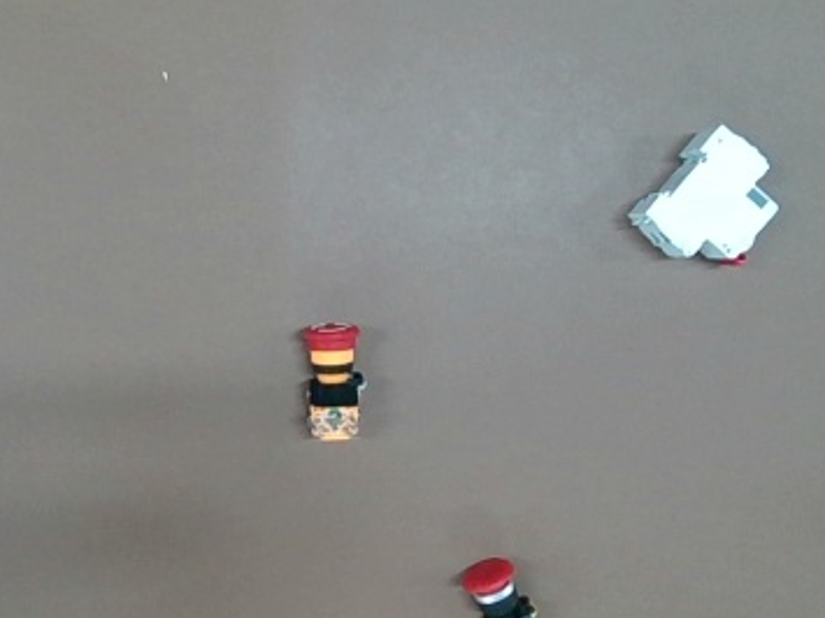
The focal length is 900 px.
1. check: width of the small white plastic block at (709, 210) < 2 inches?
no
